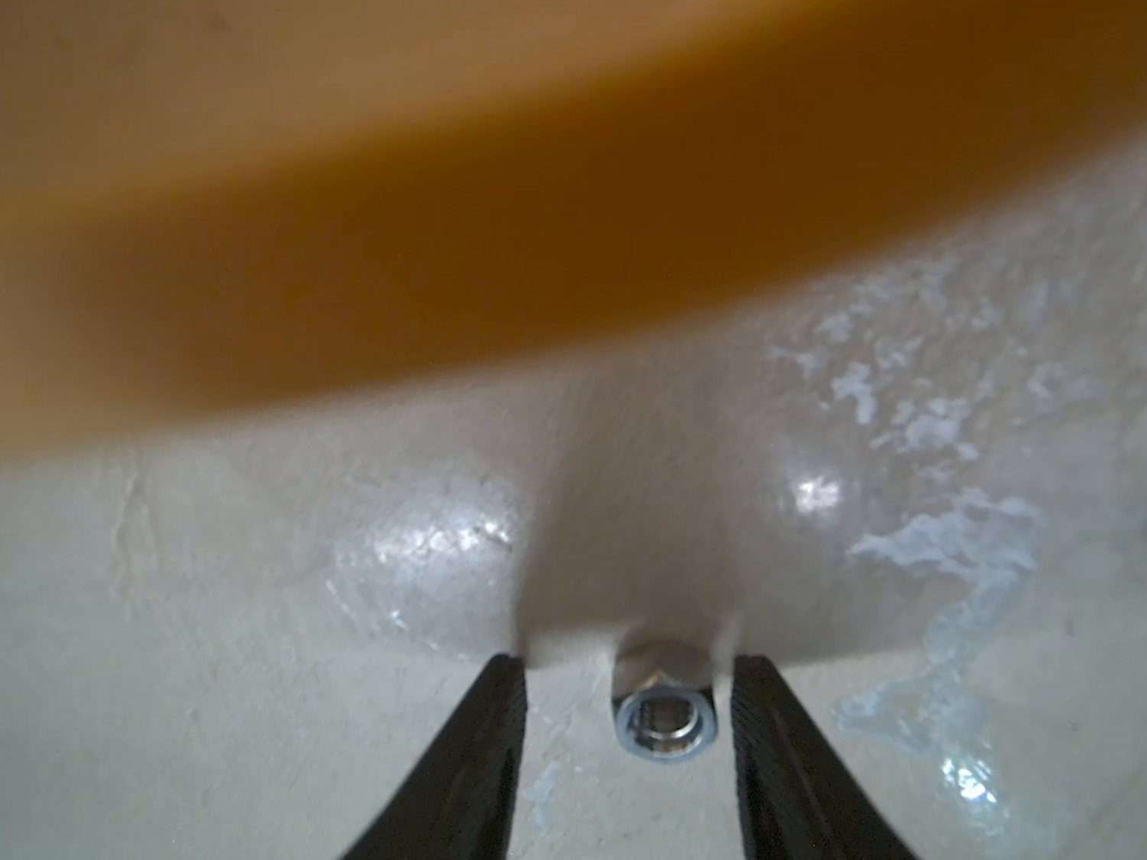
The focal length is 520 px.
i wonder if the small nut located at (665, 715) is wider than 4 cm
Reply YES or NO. NO.
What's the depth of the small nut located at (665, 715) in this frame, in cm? About 9.9 cm.
